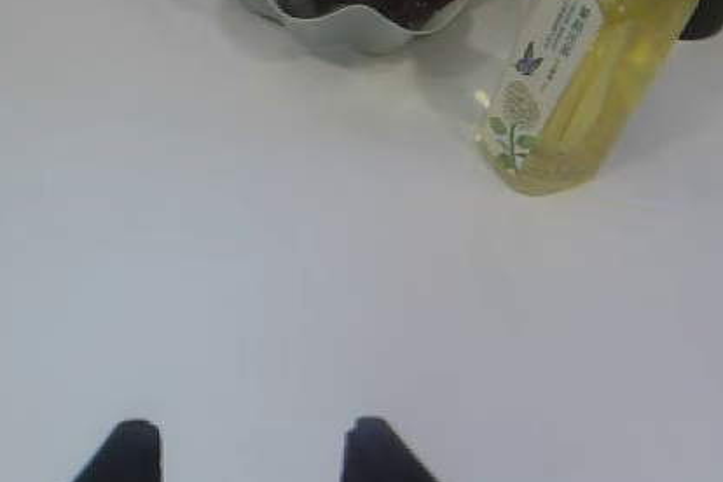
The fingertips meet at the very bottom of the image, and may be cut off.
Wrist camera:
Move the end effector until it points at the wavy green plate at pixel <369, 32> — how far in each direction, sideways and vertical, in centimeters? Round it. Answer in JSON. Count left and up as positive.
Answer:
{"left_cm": -7, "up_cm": 1}
